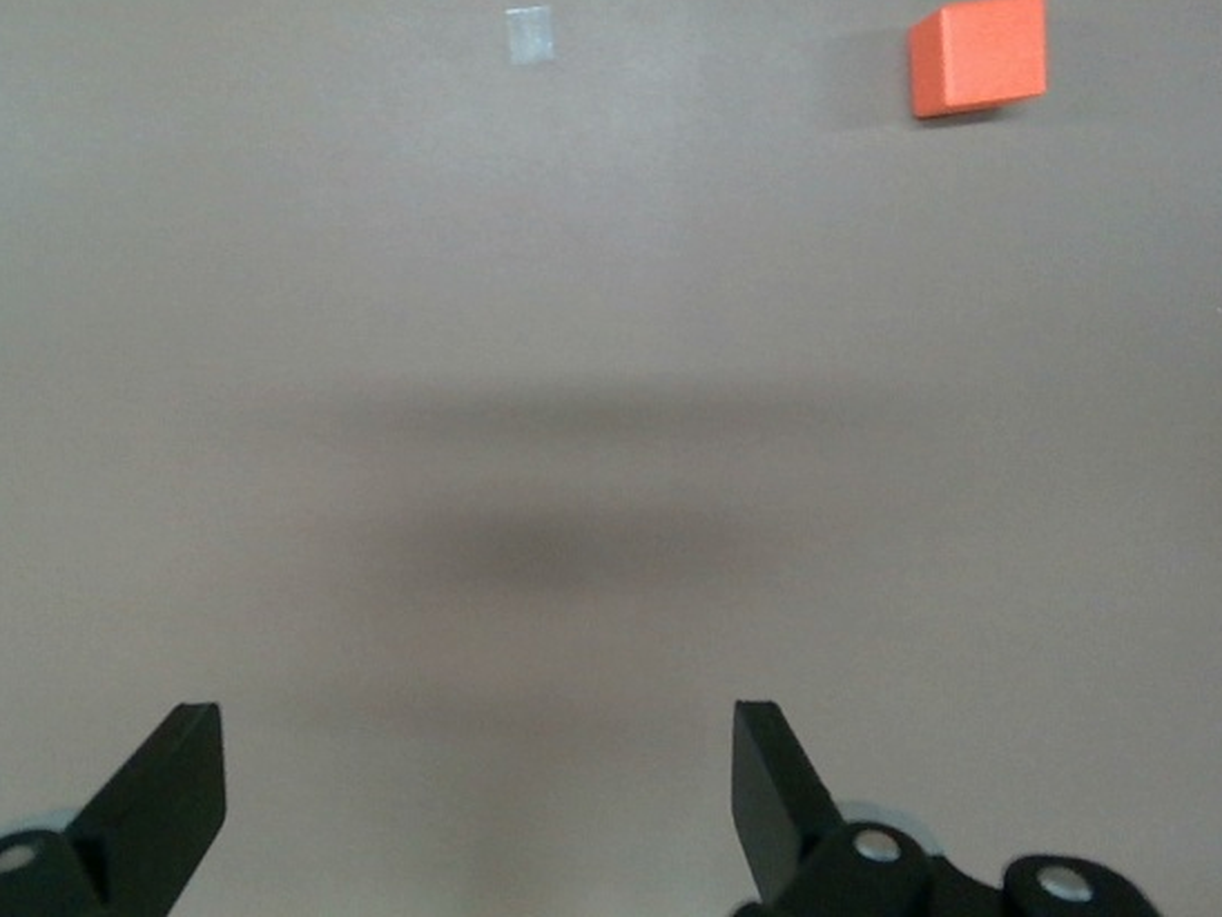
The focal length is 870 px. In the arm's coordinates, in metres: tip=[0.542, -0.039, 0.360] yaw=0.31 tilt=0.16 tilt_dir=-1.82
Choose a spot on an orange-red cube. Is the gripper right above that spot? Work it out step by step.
Orange-red cube: pixel (977, 52)
Spot straight below the gripper: (569, 360)
Error right in the picture ≈ 0.213 m
Error up in the picture ≈ 0.166 m
Picture right, in the arm's axes = (cos(yaw), sin(yaw)) = (cos(0.31), sin(0.31)) = (0.952, 0.305)
Picture up, in the arm's axes = (-sin(yaw), cos(yaw)) = (-0.305, 0.952)
Move = error right * picture right + error up * picture up = 0.213 * (0.952, 0.305) + 0.166 * (-0.305, 0.952) = (0.152, 0.223) m
Goal = tip + move = (0.542, -0.039) + (0.152, 0.223) = (0.694, 0.184) m
Distance to move = sqrt(0.152^2 + 0.223^2) = 0.270 m
Lined up (within 0.02 m)? 0.270 >= 0.02, so no
